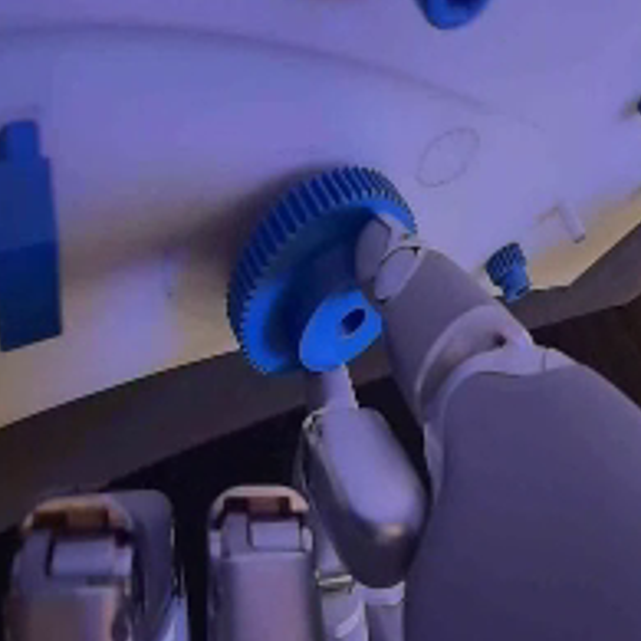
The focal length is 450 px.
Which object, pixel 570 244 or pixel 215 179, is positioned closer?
pixel 215 179

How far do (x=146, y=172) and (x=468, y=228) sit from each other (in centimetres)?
13.6

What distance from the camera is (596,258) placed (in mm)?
318

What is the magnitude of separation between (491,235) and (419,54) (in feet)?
0.413

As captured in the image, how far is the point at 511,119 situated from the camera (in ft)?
0.451

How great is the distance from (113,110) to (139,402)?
0.411 ft

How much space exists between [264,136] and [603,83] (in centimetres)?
12.1

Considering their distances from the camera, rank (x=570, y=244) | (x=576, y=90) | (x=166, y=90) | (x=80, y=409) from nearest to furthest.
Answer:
(x=166, y=90) < (x=576, y=90) < (x=80, y=409) < (x=570, y=244)

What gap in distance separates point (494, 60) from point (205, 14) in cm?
7.3

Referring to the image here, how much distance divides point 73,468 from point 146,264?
12.4cm

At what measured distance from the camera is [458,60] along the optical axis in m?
0.099

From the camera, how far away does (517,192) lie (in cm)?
18.0

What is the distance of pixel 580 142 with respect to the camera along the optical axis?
0.165 meters

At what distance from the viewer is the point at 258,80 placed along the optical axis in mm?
93

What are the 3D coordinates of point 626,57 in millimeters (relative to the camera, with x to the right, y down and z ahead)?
(99, -82, 125)

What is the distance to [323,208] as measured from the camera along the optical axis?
0.117 metres

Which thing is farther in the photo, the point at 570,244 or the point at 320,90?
the point at 570,244

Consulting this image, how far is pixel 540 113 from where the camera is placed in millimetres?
133

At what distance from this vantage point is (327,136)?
0.115 m

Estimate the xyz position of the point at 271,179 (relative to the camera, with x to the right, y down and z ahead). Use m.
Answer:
(-0.014, -0.030, 0.118)

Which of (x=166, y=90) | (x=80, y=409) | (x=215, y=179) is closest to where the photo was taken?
(x=166, y=90)

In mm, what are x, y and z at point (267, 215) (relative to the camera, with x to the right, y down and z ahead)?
(-15, -23, 124)

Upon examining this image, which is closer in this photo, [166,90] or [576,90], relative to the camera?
[166,90]
